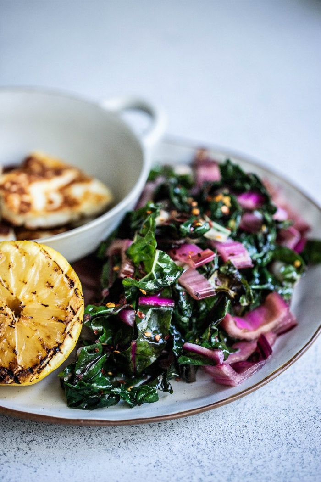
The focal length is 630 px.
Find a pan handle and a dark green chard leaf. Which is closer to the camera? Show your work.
Pan handle: pixel (143, 107), depth ≈ 40.2 cm
Dark green chard leaf: pixel (146, 339), depth ≈ 28.4 cm
Compare the depths: 28.4 < 40.2
Answer: dark green chard leaf
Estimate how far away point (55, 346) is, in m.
0.27
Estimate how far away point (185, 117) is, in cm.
53.0
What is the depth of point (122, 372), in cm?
28.9
